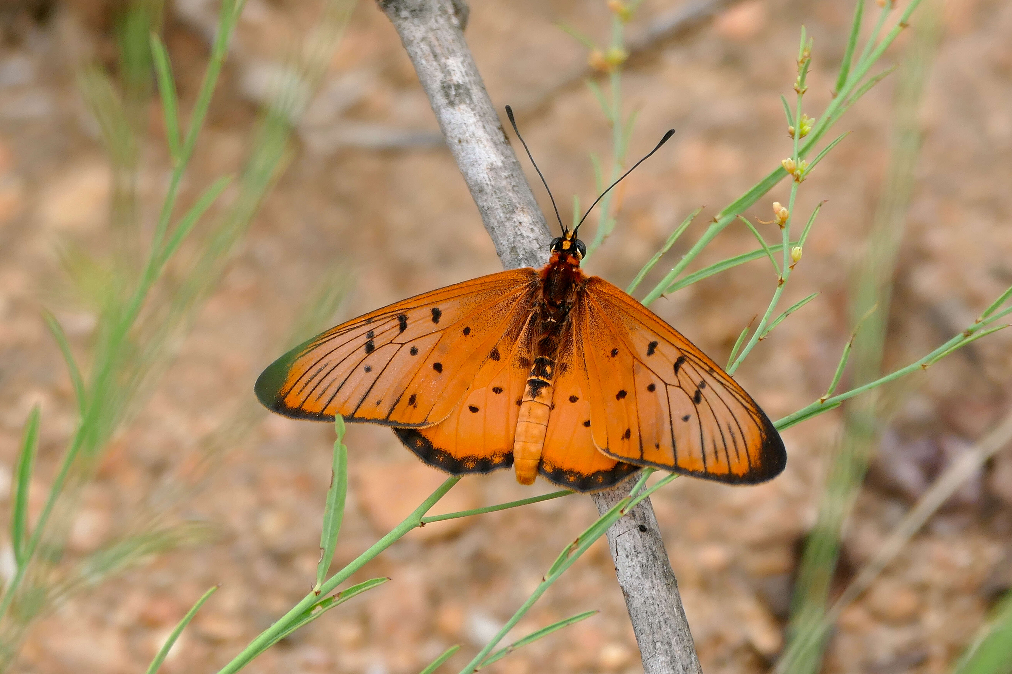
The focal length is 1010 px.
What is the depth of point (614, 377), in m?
0.136
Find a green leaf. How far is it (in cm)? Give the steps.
Location: (333, 503)
Edge pixels: (319, 588), (339, 414)
Size in pixels = √((339 - 319)² + (588 - 414)²) = 175 px
Real size ≈ 1.8 cm
Distance = focal length × real size / size in pixels = 1010 × 1.8 / 175 = 10.4 cm
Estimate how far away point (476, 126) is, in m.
0.123
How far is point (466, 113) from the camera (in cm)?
12.3
